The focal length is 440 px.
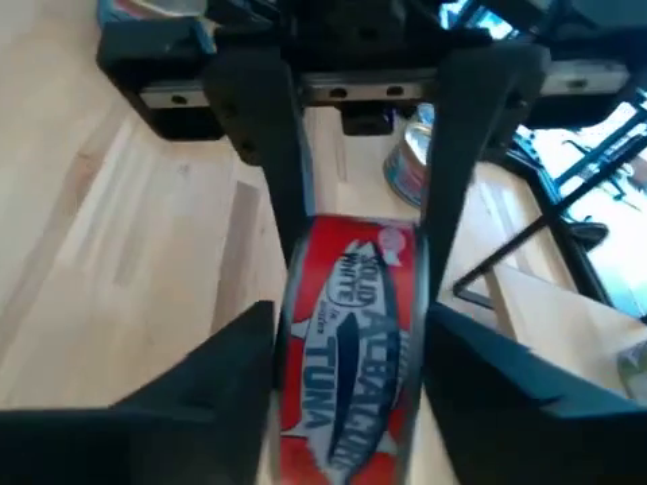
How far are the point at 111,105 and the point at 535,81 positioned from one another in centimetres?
28.7

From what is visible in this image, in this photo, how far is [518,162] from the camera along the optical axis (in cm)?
61.6

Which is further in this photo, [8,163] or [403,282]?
[8,163]

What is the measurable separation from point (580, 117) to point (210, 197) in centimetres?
22.4

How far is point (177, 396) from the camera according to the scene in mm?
61

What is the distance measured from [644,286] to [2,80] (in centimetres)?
338.5

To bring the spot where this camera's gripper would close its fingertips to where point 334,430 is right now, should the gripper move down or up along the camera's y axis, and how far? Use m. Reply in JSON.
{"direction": "down", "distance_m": 0.018}

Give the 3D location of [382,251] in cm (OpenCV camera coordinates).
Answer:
(1.3, 0.2, 9.6)

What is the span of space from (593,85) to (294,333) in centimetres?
13.6

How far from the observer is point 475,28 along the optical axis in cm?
14.0

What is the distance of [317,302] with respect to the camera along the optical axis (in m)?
0.091

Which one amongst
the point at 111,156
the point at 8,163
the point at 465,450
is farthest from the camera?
the point at 111,156

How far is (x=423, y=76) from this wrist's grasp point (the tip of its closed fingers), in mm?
90

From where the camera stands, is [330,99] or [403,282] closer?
[403,282]

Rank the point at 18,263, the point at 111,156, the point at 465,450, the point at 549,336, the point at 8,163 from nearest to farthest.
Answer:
1. the point at 465,450
2. the point at 18,263
3. the point at 8,163
4. the point at 111,156
5. the point at 549,336

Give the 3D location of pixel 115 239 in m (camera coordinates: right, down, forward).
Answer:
(-0.121, -0.002, 0.249)

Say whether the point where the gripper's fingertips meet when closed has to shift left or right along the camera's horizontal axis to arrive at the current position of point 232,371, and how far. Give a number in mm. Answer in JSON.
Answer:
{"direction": "left", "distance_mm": 22}

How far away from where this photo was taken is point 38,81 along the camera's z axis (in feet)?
0.952

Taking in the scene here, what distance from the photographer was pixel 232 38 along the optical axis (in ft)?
0.466

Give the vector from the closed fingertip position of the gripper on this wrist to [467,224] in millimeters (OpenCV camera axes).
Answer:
(145, -38, 359)

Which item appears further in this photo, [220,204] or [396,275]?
[220,204]

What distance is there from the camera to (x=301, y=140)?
13.9 centimetres

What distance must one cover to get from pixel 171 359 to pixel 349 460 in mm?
163

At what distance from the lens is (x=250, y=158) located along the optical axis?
17.1cm

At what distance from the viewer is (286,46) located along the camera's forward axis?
0.143 m

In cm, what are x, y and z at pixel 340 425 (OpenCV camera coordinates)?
(0.3, 3.6, 8.6)

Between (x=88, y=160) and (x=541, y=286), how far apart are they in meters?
0.359
